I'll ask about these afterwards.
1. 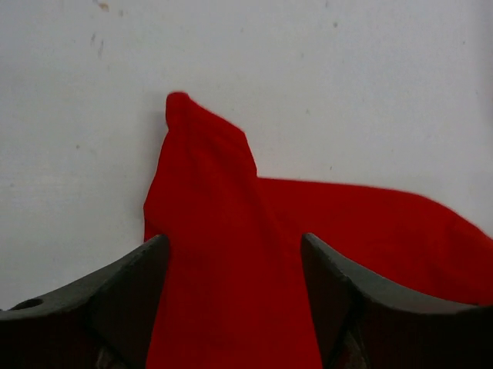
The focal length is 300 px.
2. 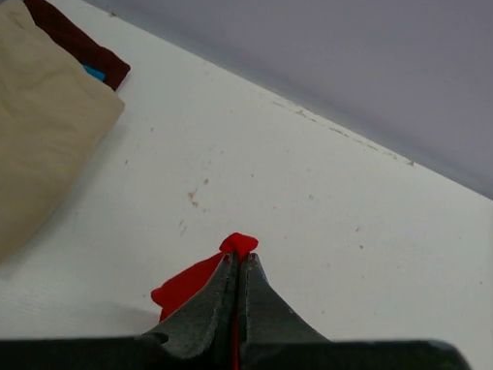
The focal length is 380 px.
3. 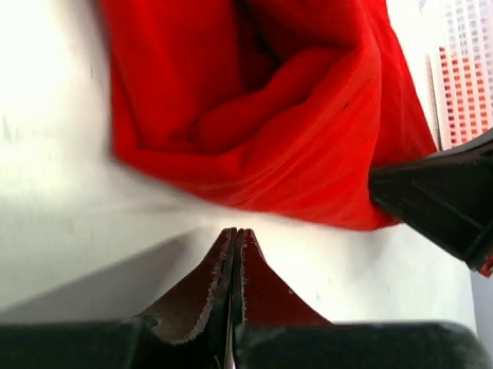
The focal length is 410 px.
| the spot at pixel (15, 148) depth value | 4.2 inches |
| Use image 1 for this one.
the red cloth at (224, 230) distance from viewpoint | 10.6 inches |
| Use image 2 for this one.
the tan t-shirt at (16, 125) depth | 15.4 inches |
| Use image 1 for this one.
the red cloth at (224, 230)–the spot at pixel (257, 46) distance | 8.1 inches |
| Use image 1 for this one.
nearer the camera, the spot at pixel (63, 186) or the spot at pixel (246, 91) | the spot at pixel (63, 186) |
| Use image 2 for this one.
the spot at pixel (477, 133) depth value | 24.5 inches |
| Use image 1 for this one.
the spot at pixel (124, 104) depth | 10.7 inches |
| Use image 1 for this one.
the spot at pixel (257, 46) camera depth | 13.0 inches |
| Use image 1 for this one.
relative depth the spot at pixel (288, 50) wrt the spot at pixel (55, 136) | 3.7 inches |
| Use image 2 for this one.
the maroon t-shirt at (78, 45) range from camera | 20.1 inches |
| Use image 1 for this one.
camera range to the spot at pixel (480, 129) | 18.3 inches |
